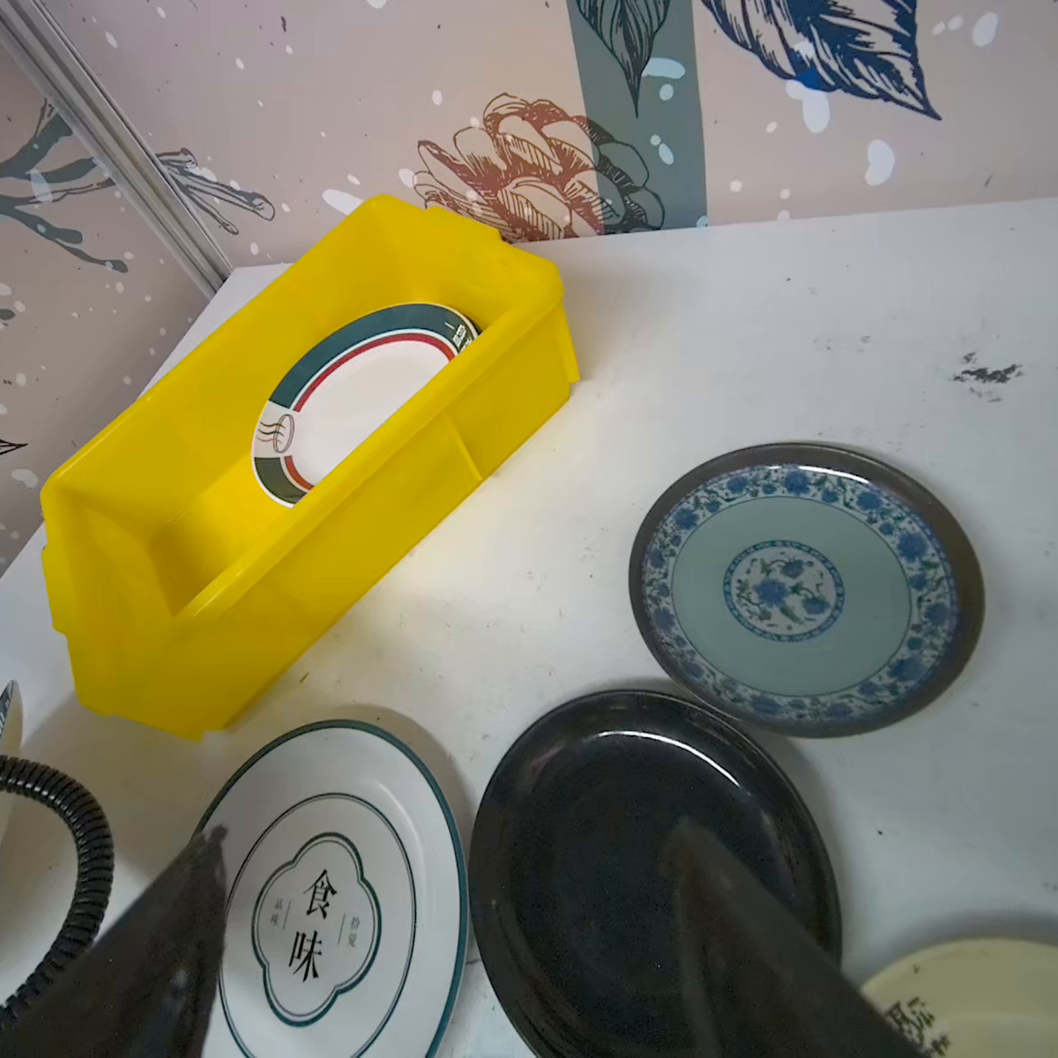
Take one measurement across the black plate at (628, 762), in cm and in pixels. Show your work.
True size: about 15.0 cm
Edges: (486, 971), (784, 775)
Size in the image = sqrt((784 - 486)^2 + (971 - 775)^2) = 357 px
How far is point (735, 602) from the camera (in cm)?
31.2
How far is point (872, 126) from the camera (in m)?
0.396
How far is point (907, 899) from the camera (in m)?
0.231
